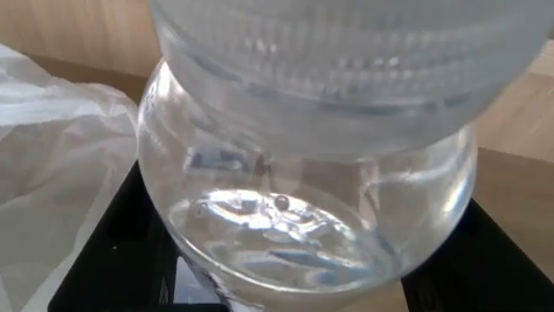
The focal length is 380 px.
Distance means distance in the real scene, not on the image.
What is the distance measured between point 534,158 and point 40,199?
0.624m

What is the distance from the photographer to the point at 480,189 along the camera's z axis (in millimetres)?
516

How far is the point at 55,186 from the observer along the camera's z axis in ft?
1.243

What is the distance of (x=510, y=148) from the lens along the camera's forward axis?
54.2cm

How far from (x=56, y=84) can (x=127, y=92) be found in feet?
0.465

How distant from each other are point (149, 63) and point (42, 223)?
0.228m

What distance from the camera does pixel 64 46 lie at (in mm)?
468

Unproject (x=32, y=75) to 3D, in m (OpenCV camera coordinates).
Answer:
(-0.235, -0.077, 0.340)

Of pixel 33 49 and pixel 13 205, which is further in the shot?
pixel 33 49

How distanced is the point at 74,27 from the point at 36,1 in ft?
0.162

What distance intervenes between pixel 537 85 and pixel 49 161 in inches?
21.36

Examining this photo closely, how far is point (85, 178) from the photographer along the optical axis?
0.382 metres

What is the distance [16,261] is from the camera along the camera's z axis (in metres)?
0.352

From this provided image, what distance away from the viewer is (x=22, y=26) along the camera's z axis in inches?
17.83

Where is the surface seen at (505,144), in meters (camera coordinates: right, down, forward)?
(0.304, -0.016, 0.535)

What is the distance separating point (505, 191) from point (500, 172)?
2.9 cm

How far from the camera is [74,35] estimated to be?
1.487ft

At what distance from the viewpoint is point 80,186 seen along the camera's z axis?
0.382m

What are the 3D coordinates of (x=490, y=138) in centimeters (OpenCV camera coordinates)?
(28.1, -2.4, 52.8)
